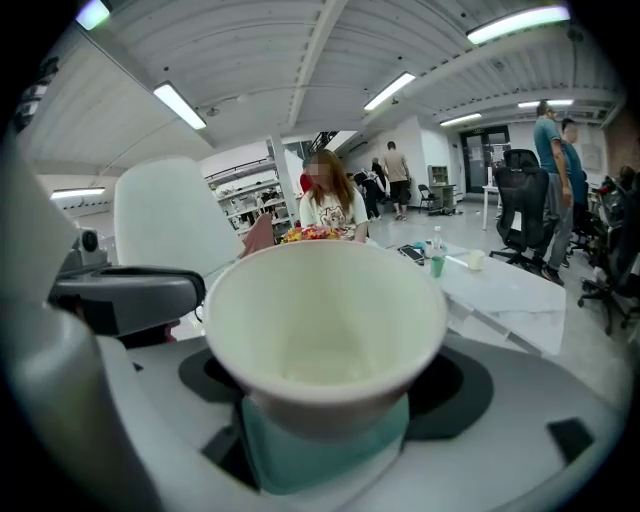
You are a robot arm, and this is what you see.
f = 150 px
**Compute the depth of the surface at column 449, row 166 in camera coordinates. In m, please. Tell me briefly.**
3.46 m.

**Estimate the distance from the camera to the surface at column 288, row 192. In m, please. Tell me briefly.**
Approximately 3.35 m.

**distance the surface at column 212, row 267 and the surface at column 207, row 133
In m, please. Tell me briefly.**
My estimate is 4.00 m.

